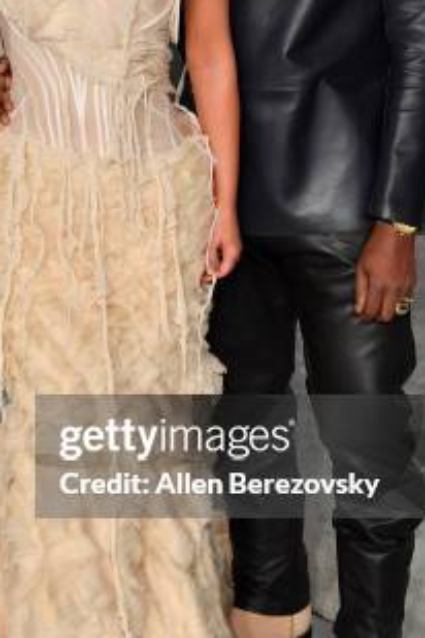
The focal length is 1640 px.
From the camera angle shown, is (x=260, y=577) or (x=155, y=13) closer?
(x=155, y=13)

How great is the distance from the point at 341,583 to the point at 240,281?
20.4 inches

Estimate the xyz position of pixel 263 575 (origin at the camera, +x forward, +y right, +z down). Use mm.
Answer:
(2931, 89, 453)

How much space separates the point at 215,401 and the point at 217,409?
0.10 metres

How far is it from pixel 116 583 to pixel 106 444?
21 cm

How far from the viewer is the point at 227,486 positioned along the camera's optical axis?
2.90m

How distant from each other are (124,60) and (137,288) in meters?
0.36

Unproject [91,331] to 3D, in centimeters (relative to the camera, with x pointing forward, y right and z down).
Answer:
(253, -19, 2)

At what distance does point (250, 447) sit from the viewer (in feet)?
9.30

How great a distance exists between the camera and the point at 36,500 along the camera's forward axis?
255 centimetres

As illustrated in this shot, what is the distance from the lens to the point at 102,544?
254 cm

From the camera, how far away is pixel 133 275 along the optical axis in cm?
254

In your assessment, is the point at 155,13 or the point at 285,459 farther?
the point at 285,459

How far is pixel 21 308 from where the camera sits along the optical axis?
2543mm

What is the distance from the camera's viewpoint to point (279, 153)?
2538 mm

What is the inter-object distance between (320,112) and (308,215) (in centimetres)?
16

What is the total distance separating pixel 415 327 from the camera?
4.86m

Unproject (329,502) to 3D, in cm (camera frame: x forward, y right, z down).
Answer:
(381, 27, 42)

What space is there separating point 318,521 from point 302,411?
2.72 feet

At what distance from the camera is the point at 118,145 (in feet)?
8.22
